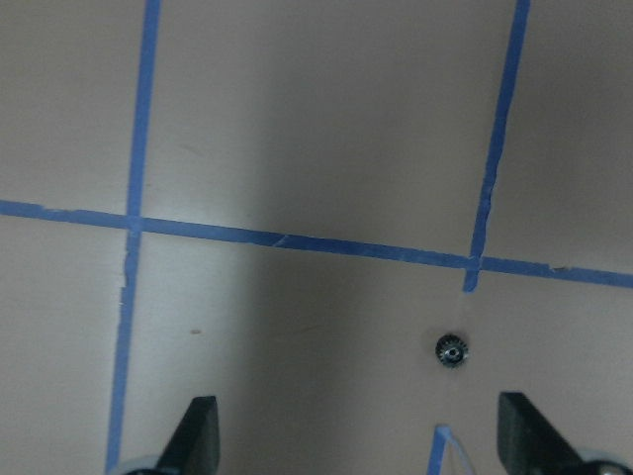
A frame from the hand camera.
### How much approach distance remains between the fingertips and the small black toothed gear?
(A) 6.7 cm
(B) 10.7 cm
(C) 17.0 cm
(C) 17.0 cm

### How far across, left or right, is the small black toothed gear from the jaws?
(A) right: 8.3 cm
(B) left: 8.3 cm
(A) right: 8.3 cm

